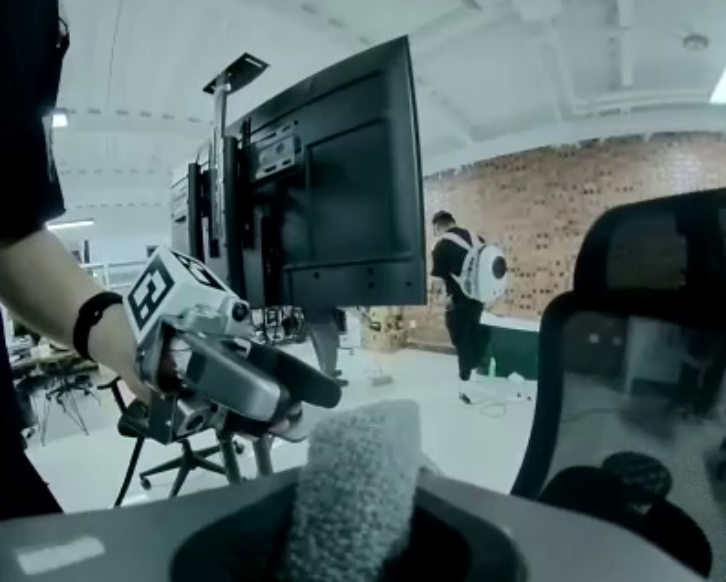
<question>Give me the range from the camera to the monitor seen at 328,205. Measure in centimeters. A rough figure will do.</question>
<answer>Maybe 70 cm.</answer>
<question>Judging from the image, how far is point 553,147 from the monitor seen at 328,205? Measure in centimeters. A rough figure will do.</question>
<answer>I get 319 cm.</answer>
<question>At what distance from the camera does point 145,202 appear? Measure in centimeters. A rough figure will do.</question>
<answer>I'd say 352 cm.</answer>
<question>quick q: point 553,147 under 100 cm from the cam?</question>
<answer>nope</answer>
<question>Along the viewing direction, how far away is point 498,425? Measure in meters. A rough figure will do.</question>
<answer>Close to 1.77 m.</answer>
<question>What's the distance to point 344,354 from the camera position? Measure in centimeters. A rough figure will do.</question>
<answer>The camera is 391 cm from point 344,354.</answer>
